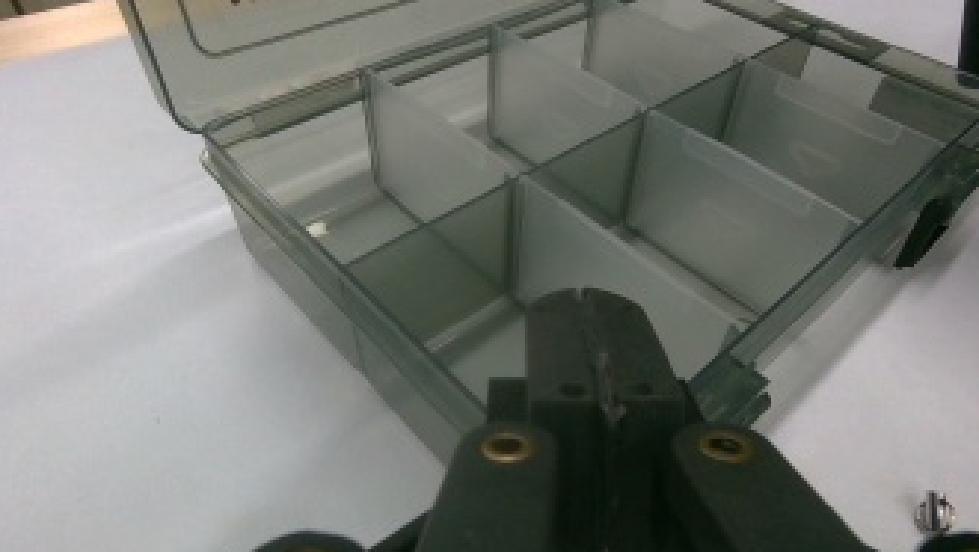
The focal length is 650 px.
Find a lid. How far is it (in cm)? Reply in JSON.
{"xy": [256, 22], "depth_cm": 15.3}
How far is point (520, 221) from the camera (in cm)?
15.7
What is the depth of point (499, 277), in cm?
17.1
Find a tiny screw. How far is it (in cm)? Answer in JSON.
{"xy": [933, 514], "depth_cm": 14.0}
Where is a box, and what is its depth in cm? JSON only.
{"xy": [505, 126], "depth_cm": 22.3}
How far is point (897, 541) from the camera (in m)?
0.139
